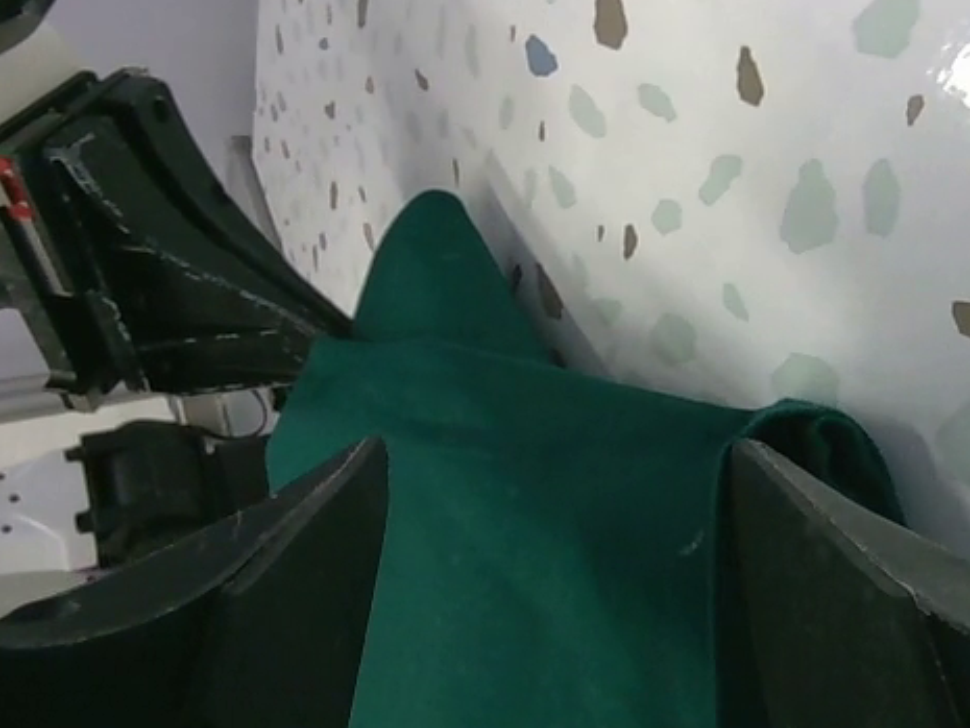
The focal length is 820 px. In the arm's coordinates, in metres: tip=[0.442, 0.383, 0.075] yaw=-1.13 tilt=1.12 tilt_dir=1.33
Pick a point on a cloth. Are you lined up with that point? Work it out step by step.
Cloth: at (528, 593)
Going straight down, the gripper lands at: (685, 424)
Offset right in the picture ~ -0.014 m
Offset up in the picture ~ -0.037 m
Picture right, in the arm's axes = (cos(yaw), sin(yaw)) = (cos(-1.13), sin(-1.13)) = (0.427, -0.904)
Picture up, in the arm's axes = (-sin(yaw), cos(yaw)) = (0.904, 0.427)
Move = offset right * picture right + offset up * picture up = -0.014 * (0.427, -0.904) + (-0.037) * (0.904, 0.427) = (-0.039, -0.003) m
New position = tip + move = (0.442, 0.383) + (-0.039, -0.003) = (0.403, 0.380) m
Length of the move = sqrt((-0.039)**2 + (-0.003)**2) = 0.039 m
Lined up (within 0.02 m)? 0.039 >= 0.02, so no
